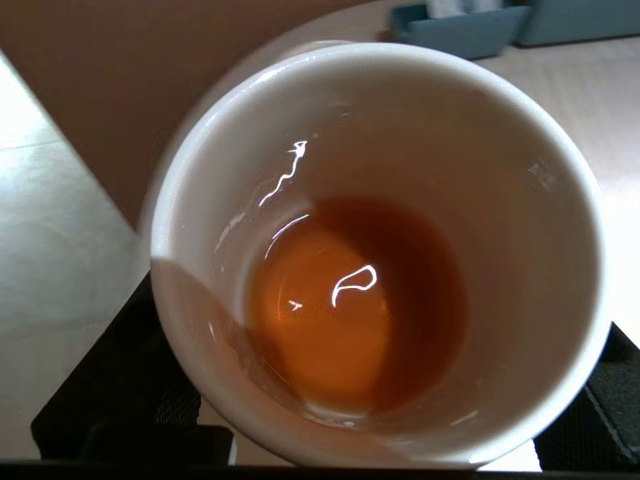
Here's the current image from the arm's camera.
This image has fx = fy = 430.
What's the 3D distance the point at (84, 291) to the point at (537, 247)?
(A) 636 millimetres
(B) 1209 millimetres
Answer:
B
Given the point at (537, 247) and the point at (84, 291), return the one farther from the camera.
(A) the point at (537, 247)
(B) the point at (84, 291)
Answer:
B
From where this photo was taken, how far away is the point at (482, 187)?
(A) 305 millimetres
(B) 496 millimetres
(C) 188 millimetres
(D) 116 millimetres
Answer:
D
What's the depth to the point at (2, 427)?
(A) 1852 millimetres
(B) 511 millimetres
(C) 973 millimetres
Answer:
C
